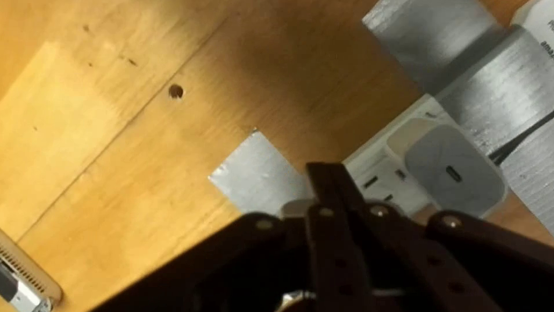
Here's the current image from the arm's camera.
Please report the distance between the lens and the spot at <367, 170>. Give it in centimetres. 23.1
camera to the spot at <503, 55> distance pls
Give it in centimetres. 20.1
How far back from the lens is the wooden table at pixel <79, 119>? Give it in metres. 0.291
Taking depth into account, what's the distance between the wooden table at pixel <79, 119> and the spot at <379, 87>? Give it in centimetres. 20.0
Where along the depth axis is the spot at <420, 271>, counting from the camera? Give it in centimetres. 9.5
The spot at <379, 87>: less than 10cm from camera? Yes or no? no
